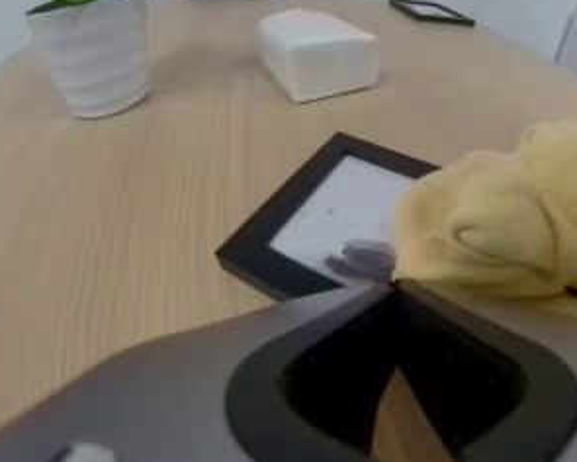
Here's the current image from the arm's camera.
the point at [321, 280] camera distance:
137 millimetres
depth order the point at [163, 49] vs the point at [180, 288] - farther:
the point at [163, 49]
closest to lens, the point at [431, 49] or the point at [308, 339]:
the point at [308, 339]
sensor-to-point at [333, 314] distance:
91 millimetres
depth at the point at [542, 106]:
228 millimetres
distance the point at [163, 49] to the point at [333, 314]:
417 millimetres
